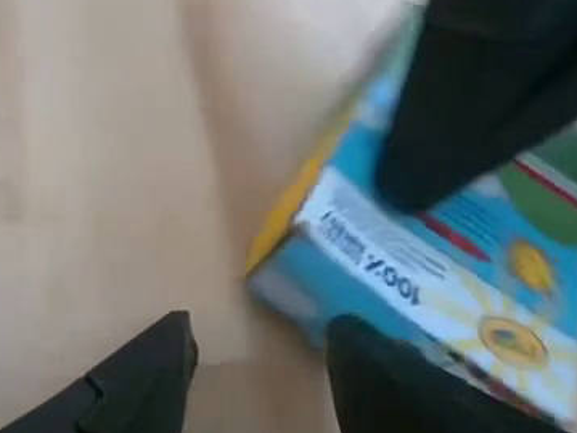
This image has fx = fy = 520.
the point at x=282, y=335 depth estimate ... 115 millimeters
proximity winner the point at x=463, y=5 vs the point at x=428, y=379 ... The point at x=428, y=379
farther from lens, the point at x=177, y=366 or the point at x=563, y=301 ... The point at x=563, y=301
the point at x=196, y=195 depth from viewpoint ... 121 millimeters
